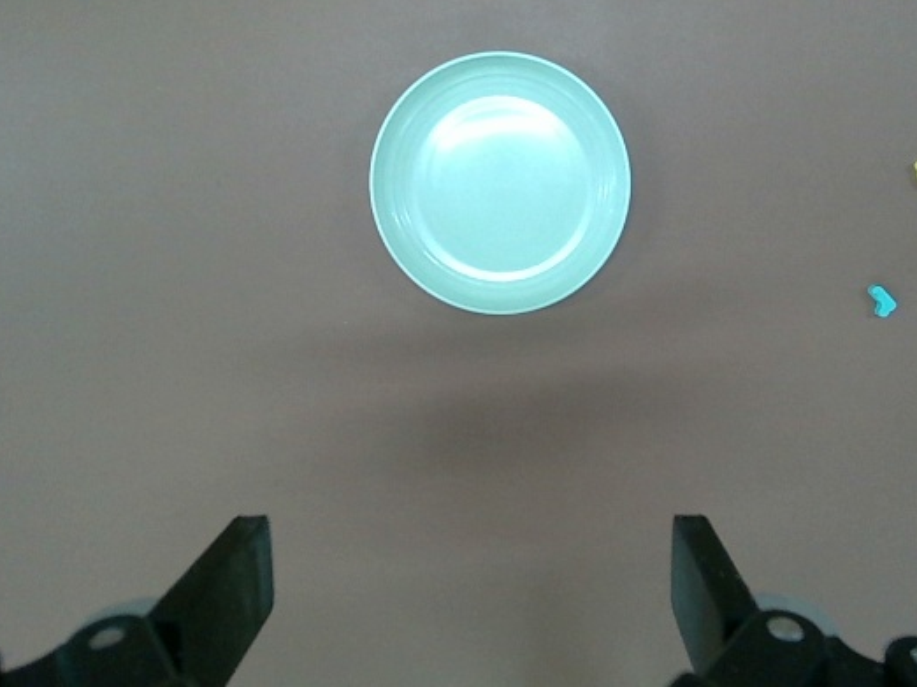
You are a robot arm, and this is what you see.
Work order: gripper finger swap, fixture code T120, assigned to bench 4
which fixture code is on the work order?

T120

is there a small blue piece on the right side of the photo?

Yes, there is

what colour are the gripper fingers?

Black

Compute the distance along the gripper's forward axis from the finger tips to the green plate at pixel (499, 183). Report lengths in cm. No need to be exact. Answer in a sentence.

In the pointing direction, the distance still to close between the jaws and the green plate at pixel (499, 183) is 38 cm.

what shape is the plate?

The plate is round.

